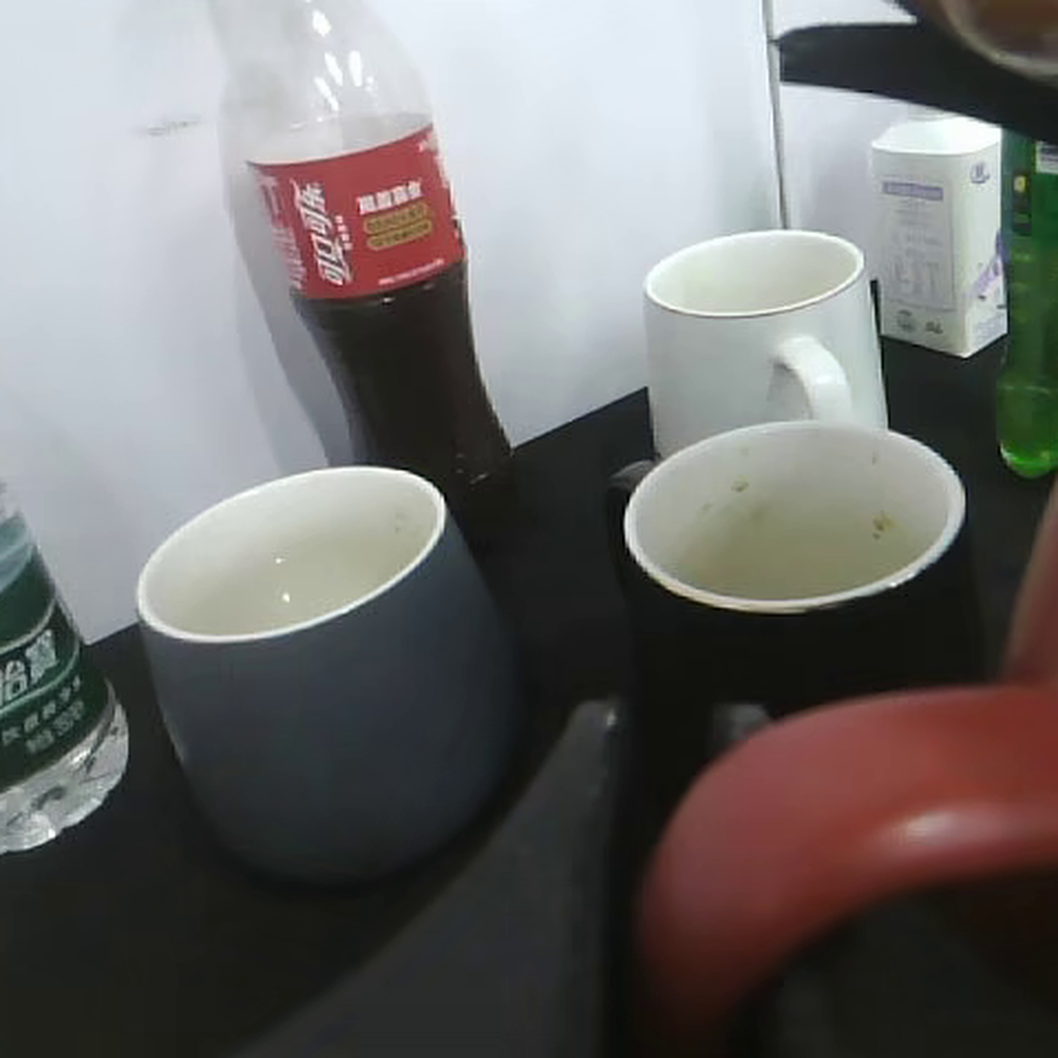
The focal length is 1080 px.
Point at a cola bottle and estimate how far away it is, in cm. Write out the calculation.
Pixel: (381, 263)
Edges: (289, 283), (463, 239)
Size in pixels = √((463 - 289)² + (283 - 239)²) = 179 px
True size ≈ 5.7 cm
Distance from the camera = focal length × true size / size in pixels = 1080 × 5.7 / 179 = 34.4 cm
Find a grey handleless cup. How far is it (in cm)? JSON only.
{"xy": [323, 663], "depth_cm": 24.9}
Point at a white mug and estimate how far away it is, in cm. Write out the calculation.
Pixel: (765, 330)
Edges: (649, 351), (876, 322)
Size in pixels = √((876 - 649)² + (351 - 322)²) = 229 px
True size ≈ 8.1 cm
Distance from the camera = focal length × true size / size in pixels = 1080 × 8.1 / 229 = 38.2 cm
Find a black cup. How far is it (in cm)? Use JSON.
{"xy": [798, 540], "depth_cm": 29.6}
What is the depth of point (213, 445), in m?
0.402
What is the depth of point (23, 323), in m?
0.353
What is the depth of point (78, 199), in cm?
35.1
